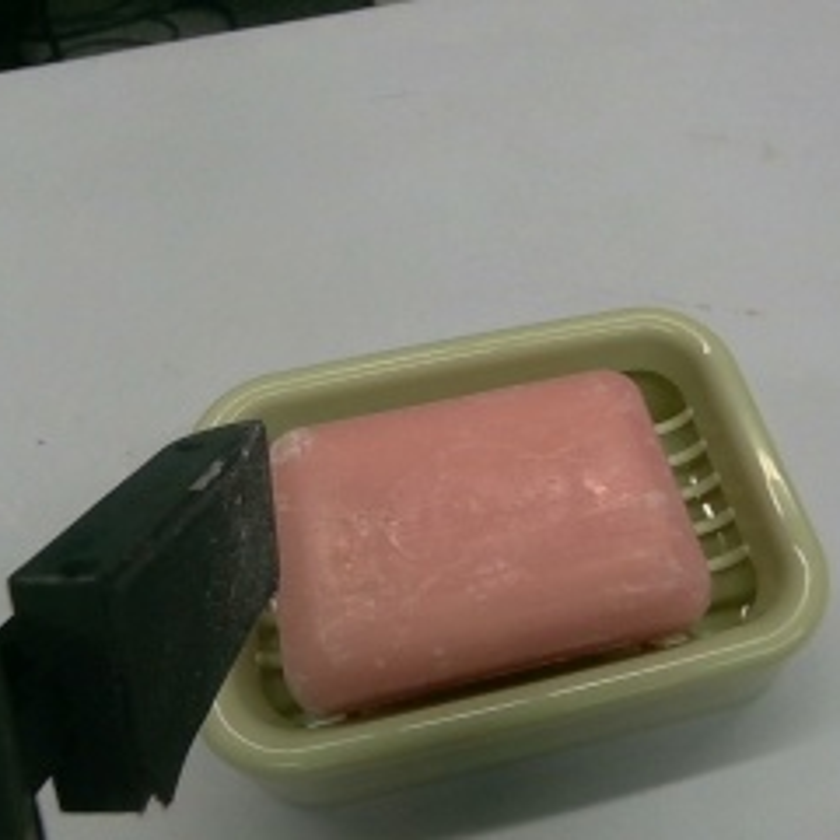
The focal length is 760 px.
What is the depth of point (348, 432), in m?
0.146
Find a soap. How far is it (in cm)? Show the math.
Location: (484, 526)
Endpoints: (450, 399), (510, 680)
Span in pixels = √((510 - 450)² + (680 - 399)²) = 287 px
Physical span ≈ 5.4 cm
Distance from the camera = focal length × physical span / span in pixels = 760 × 5.4 / 287 = 14.3 cm
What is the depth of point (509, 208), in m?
0.240
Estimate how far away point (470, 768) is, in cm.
15.2
